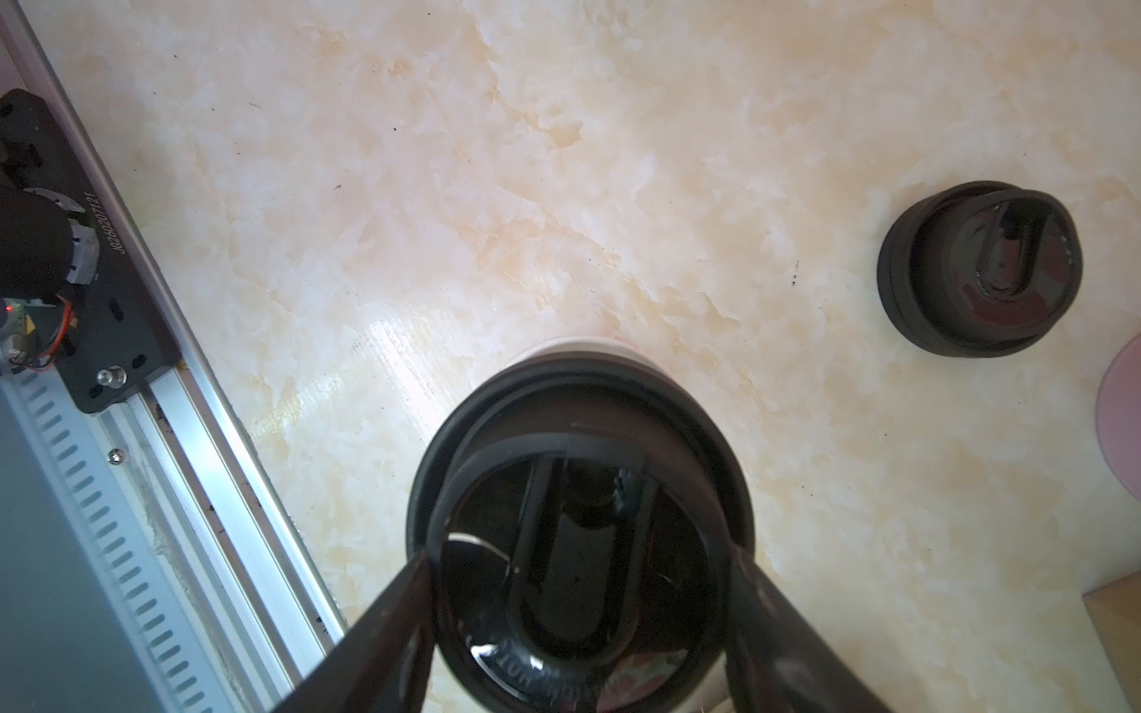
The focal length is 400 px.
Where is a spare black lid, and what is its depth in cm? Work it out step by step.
Position in the image: (980, 269)
Edge pixels: (979, 181), (979, 357)
Size in the image = 357 − 181 = 176 px
Real size ≈ 9.0 cm
Distance = focal length × real size ÷ size in the image = 400 × 9.0 ÷ 176 = 20.5 cm
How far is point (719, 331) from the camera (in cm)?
24.3
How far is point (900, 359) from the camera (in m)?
0.238
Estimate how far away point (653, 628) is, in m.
0.085
